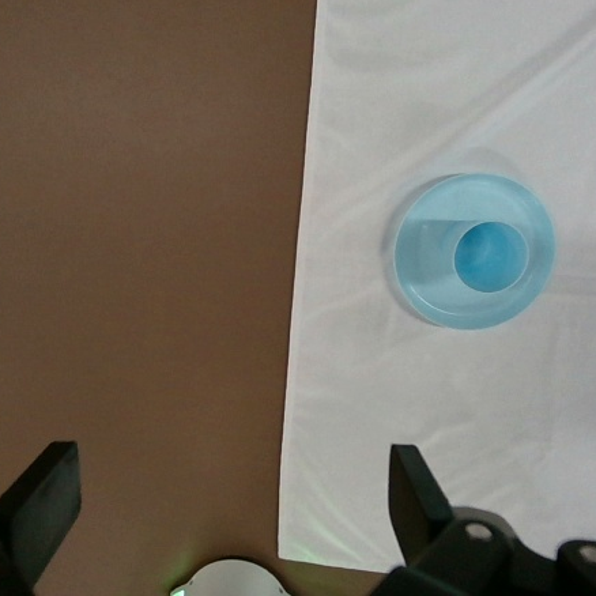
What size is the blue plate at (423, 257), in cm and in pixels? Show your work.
Physical span ~ 18.9 cm
Opposite edges: (392, 251), (555, 251)
Apparent span = 555 - 392 = 163 px
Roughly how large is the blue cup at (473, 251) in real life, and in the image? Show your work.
Physical span ~ 18.6 cm
Opposite edges: (393, 251), (554, 251)
Apparent span = 554 - 393 = 161 px
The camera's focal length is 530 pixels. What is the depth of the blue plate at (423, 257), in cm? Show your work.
Depth = focal length * physical span / apparent span = 530 * 18.9 / 163 = 61.5 cm
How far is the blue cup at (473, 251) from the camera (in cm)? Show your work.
Depth = focal length * physical span / apparent span = 530 * 18.6 / 161 = 61.2 cm
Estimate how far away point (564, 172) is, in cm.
59.8
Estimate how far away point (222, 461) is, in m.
0.699
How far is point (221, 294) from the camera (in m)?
0.650
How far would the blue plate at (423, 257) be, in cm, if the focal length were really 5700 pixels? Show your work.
Depth = focal length * physical span / apparent span = 5700 * 18.9 / 163 = 660.9 cm
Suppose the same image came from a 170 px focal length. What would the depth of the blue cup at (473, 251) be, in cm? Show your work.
Depth = focal length * physical span / apparent span = 170 * 18.6 / 161 = 19.6 cm
